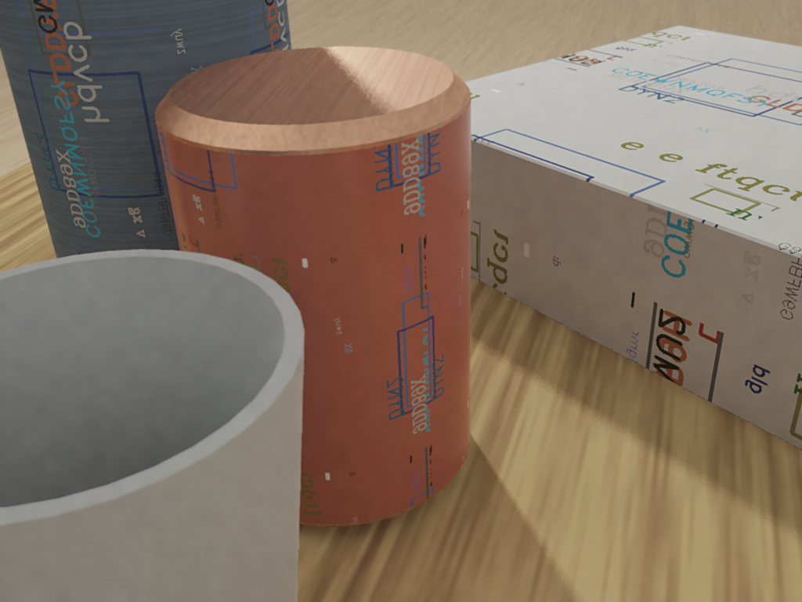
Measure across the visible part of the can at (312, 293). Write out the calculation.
Real size ≈ 12.4 cm
Opposite edges: (312, 48), (312, 525)
Size in pixels = 525 - 48 = 477 px
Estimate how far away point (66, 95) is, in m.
0.24
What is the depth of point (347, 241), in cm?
18.0
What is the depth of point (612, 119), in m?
0.33
